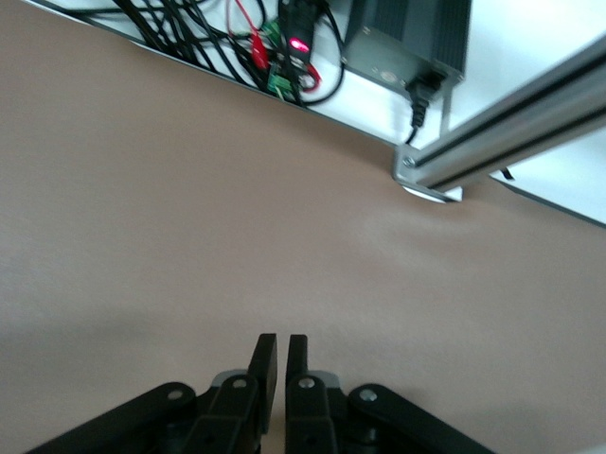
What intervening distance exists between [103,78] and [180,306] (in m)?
0.194

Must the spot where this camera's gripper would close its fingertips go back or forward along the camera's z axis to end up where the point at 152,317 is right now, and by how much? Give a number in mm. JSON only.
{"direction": "forward", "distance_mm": 106}

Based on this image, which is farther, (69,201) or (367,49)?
(367,49)

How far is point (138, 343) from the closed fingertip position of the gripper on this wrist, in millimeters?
150

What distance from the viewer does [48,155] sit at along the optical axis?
26.8 centimetres

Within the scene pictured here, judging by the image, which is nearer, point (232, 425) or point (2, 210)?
point (232, 425)

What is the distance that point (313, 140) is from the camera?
34.7 cm

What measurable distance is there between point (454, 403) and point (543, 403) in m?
0.116

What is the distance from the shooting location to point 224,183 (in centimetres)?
31.0

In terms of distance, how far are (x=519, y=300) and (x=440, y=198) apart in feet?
0.476

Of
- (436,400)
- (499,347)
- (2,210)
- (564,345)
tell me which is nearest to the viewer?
(2,210)

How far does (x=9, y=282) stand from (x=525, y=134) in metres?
0.371

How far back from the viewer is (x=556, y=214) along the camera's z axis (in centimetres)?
44.5

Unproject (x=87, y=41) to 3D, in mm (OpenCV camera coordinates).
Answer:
(-177, -154, 294)

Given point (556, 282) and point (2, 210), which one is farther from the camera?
point (556, 282)

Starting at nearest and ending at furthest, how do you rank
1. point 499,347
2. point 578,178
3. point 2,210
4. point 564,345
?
point 2,210 < point 499,347 < point 564,345 < point 578,178

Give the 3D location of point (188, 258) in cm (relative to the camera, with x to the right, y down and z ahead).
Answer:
(-9.2, 2.2, 28.7)

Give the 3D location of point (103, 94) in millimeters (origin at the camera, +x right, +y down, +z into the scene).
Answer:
(-161, -109, 290)

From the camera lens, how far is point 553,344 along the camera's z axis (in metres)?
0.400

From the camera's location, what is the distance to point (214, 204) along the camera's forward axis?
11.91 inches

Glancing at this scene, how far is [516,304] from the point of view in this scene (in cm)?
39.4

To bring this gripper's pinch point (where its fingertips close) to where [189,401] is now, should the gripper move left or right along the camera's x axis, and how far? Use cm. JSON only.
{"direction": "left", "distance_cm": 2.4}

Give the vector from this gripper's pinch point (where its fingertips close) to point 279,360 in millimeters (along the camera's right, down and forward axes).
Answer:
(-11, 43, 131)

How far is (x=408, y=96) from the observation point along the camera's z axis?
40.4 cm

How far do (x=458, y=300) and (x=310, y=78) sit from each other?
0.266 metres

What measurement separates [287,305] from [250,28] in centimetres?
26.1

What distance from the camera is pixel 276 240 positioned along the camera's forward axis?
315 mm
